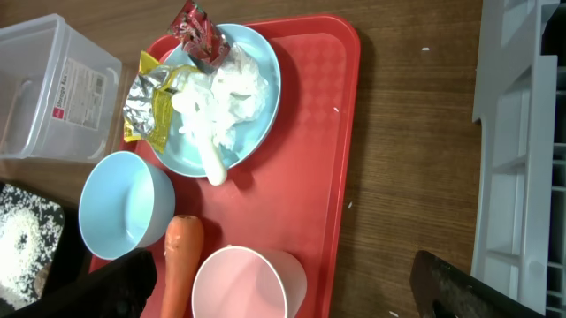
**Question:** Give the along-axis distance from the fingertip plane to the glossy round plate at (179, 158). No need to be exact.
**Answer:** The glossy round plate is 241mm ahead.

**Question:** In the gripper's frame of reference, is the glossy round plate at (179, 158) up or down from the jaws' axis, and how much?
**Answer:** It's 73mm down in the gripper's frame.

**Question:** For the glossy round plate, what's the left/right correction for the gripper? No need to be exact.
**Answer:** Roughly 122mm left.

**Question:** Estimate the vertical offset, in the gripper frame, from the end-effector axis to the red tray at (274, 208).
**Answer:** Shift 97mm down.

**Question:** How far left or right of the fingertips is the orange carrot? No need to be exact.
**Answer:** 95mm left, roughly.

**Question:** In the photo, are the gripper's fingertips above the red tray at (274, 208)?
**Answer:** No.

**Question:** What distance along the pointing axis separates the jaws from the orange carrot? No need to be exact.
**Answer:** The orange carrot is 157mm ahead.

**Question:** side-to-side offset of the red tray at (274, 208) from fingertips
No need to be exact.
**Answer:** 7mm left, approximately.

